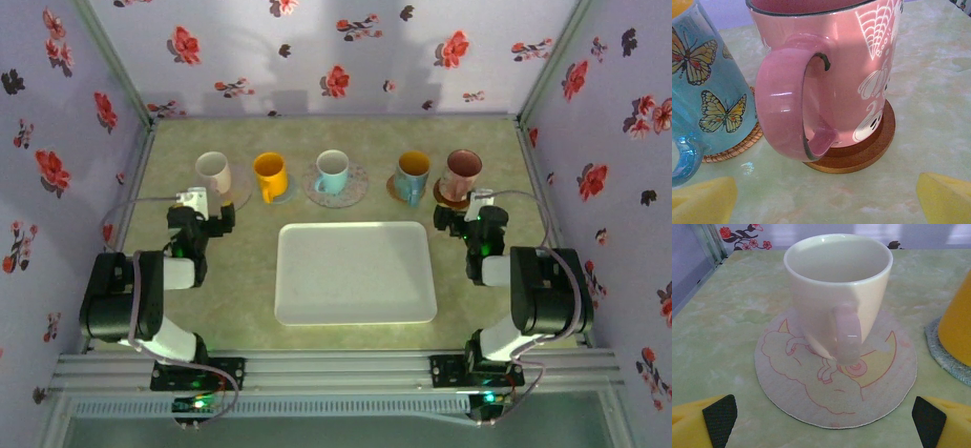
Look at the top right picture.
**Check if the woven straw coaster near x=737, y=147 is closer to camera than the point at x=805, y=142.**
No.

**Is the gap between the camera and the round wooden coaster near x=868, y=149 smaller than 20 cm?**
Yes.

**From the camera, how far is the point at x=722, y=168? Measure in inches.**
Around 6.9 in.

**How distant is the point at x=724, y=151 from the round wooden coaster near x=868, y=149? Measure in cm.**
Around 13.5 cm.

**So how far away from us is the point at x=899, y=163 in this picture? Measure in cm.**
Around 15.6 cm.

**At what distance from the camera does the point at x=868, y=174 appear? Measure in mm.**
Around 154 mm.

